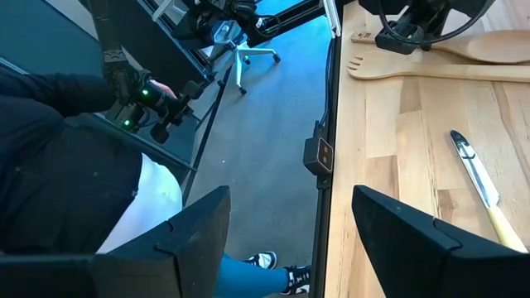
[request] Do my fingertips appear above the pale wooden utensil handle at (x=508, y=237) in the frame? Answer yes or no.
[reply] Yes.
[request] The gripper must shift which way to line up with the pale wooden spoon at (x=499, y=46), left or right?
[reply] Right.
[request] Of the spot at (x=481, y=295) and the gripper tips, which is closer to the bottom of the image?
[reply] The spot at (x=481, y=295).
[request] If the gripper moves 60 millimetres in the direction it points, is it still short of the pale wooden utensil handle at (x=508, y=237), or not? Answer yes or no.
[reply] Yes.
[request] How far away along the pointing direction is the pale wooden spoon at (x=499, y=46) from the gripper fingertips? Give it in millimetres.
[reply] Approx. 301 millimetres.
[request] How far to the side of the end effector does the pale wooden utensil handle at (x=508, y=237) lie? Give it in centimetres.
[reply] Right: 23.1 centimetres.
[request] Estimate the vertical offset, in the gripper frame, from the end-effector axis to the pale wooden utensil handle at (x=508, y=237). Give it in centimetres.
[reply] Down: 12.1 centimetres.
